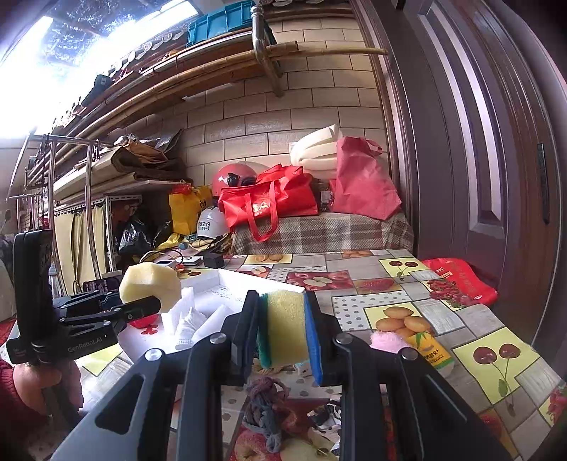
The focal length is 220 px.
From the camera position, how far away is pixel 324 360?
69 millimetres

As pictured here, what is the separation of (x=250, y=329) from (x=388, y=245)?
0.784m

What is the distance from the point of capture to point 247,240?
0.927m

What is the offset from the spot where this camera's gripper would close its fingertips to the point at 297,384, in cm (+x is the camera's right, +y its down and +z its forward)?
(1.8, 12.9, 8.2)

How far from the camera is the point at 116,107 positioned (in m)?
0.849

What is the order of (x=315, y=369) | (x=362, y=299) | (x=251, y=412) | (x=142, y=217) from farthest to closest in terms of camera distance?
(x=142, y=217)
(x=362, y=299)
(x=251, y=412)
(x=315, y=369)

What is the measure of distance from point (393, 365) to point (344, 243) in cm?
78.9

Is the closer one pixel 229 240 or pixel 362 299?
pixel 362 299

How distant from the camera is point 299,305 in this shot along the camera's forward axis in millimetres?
115

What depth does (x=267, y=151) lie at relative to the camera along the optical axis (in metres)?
1.173

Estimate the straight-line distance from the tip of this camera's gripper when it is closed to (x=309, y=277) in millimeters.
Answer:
438

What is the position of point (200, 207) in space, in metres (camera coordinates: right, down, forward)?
(-0.424, -0.173, 1.096)

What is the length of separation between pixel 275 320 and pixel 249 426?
0.138 m

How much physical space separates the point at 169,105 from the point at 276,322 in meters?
1.670

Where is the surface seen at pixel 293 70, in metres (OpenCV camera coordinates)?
(0.080, -1.051, 1.047)

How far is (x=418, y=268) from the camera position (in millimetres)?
508

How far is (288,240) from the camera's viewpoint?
882mm

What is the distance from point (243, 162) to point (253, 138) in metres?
0.219

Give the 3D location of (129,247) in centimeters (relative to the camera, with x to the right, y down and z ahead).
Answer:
(-83.5, 3.9, 99.5)

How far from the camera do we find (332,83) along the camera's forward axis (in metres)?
1.027

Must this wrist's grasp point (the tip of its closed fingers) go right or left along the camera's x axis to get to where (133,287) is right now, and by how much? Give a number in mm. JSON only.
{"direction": "left", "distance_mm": 140}

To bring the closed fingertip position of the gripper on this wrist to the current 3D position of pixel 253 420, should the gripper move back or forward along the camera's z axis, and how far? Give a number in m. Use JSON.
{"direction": "forward", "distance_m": 0.024}

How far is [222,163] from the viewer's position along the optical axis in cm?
123.0

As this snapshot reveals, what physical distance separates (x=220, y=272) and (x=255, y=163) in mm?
726

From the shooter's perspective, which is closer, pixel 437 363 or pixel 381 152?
pixel 437 363

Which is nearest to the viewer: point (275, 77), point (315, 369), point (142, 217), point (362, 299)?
point (315, 369)

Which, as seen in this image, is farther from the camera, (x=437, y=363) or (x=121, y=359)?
(x=121, y=359)
